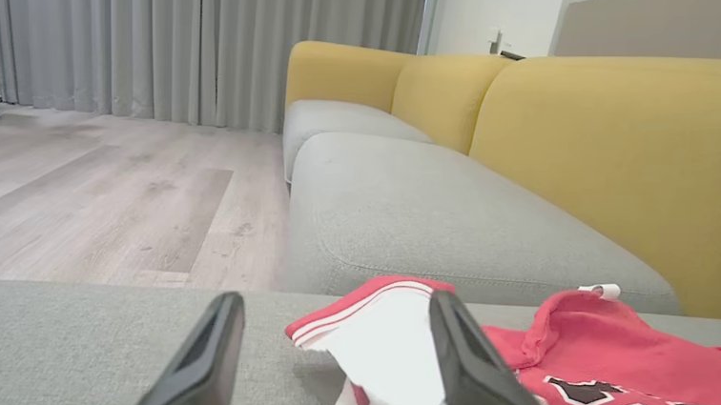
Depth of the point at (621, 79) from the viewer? About 1033mm.
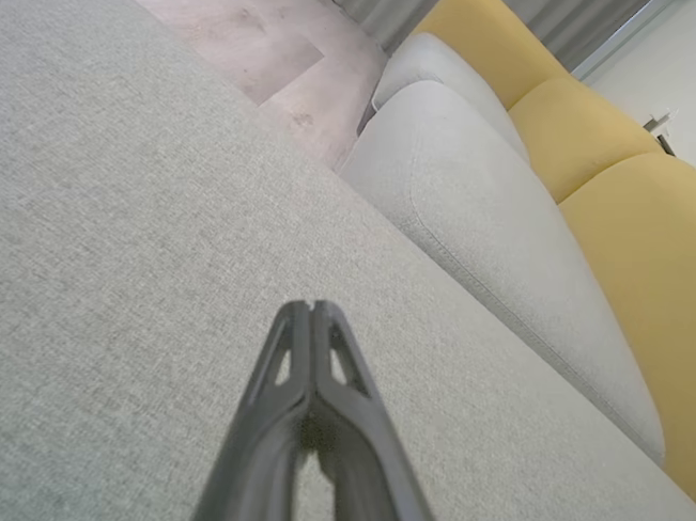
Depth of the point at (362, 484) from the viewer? About 66mm.
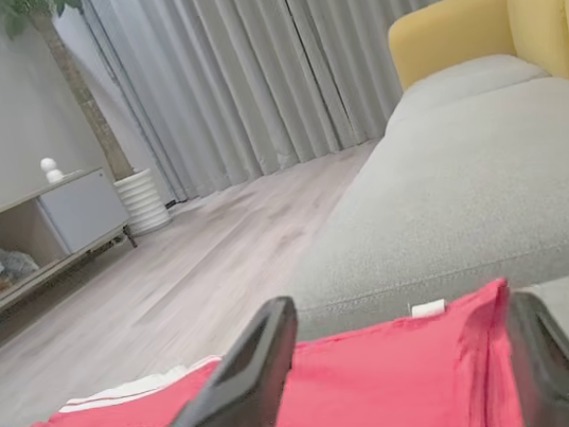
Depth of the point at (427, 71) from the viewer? About 2694mm.
